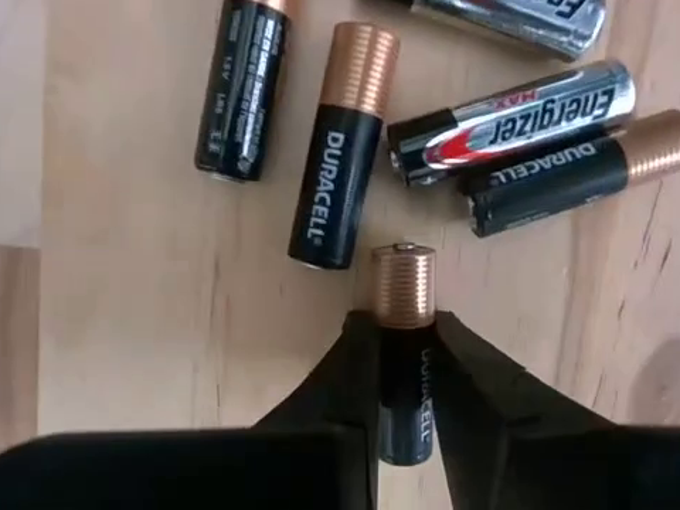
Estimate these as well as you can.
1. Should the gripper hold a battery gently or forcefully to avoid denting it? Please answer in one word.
Gently
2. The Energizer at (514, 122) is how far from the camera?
Estimated at 8.3 cm.
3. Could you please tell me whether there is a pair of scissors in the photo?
No, there is no pair of scissors in the photo.
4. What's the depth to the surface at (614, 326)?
Close to 9.5 cm.
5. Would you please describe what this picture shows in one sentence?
A dark gripper is positioned around a Duracell battery on a light wooden surface, with several other Duracell and Energizer batteries lying nearby.
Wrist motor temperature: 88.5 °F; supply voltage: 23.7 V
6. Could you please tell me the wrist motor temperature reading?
The wrist motor temperature is 88.5 °F.
